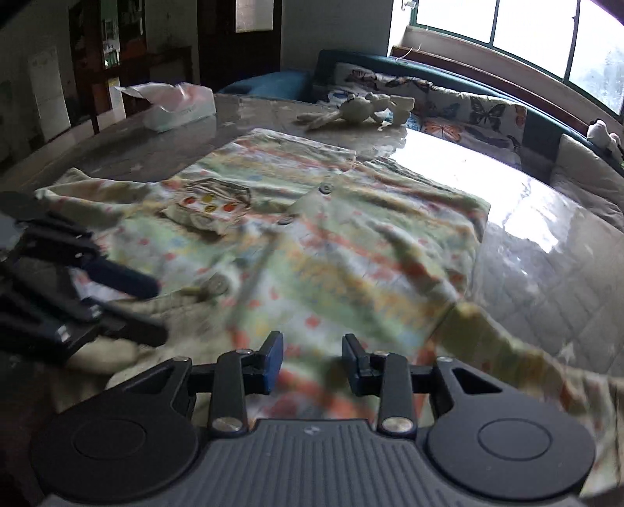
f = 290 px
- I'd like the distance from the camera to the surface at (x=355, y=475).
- Around 41 millimetres.
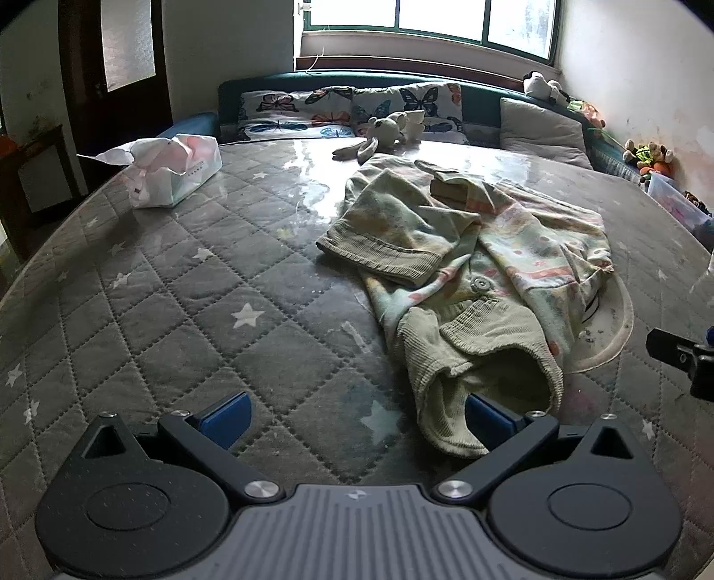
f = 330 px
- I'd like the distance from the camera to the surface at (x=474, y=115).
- Around 1547 millimetres.
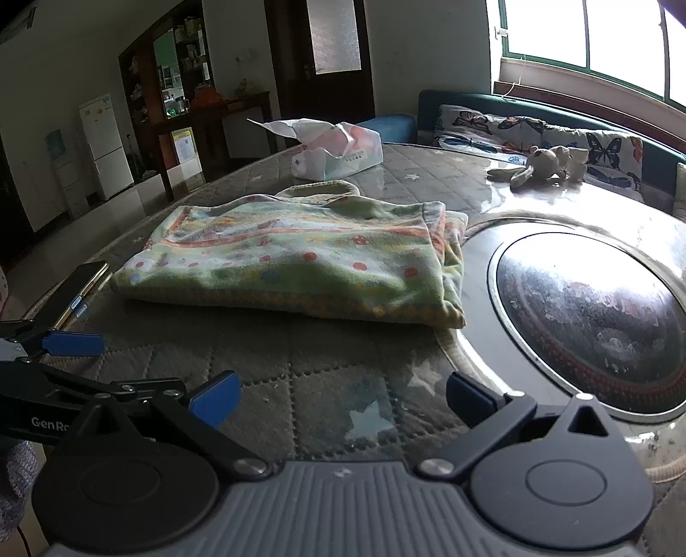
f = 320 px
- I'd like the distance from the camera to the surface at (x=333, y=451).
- Around 145 millimetres.
